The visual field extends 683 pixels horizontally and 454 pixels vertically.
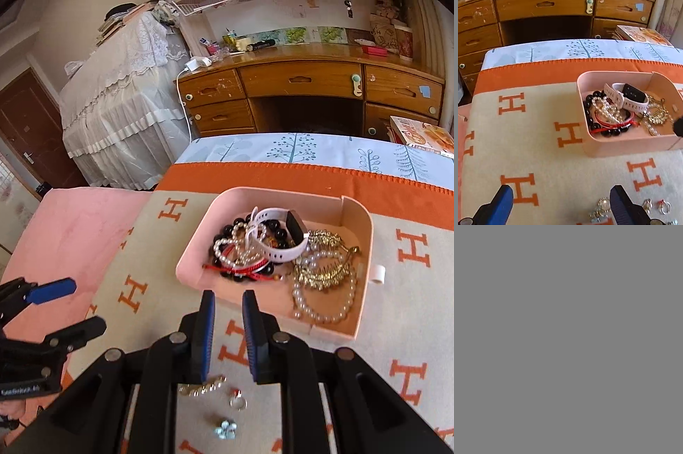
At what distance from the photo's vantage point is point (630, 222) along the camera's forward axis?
7.1cm

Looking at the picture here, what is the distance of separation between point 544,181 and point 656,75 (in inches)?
10.28

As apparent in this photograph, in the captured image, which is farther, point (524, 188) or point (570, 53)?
point (570, 53)

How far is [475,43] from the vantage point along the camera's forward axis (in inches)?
33.23

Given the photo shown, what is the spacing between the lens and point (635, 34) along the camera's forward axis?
2.329ft

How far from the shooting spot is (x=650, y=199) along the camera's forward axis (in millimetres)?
196

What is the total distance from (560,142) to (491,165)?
0.337 ft

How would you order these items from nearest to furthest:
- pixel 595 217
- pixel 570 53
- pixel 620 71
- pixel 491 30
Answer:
pixel 595 217, pixel 620 71, pixel 570 53, pixel 491 30

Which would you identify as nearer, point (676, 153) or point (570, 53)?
point (676, 153)

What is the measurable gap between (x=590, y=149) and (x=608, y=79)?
13.2cm

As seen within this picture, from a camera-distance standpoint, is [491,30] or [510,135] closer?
[510,135]

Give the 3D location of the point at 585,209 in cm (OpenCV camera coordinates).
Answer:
(2.0, 11.6, 18.8)

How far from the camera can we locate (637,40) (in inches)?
26.40

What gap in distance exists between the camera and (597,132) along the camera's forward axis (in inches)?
9.86

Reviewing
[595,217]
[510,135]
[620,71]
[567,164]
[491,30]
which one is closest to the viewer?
[595,217]

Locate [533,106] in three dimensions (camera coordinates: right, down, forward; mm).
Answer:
(-59, -10, 284)

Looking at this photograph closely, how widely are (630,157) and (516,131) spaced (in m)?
0.171

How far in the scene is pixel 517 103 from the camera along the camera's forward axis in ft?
0.940

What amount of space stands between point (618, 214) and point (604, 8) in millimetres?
967

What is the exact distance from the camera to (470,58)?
2.982 feet

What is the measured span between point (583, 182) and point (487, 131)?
16.4cm

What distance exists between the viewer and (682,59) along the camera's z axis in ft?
1.441

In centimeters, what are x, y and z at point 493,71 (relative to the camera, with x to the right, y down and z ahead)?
(-16.1, -9.3, 34.1)
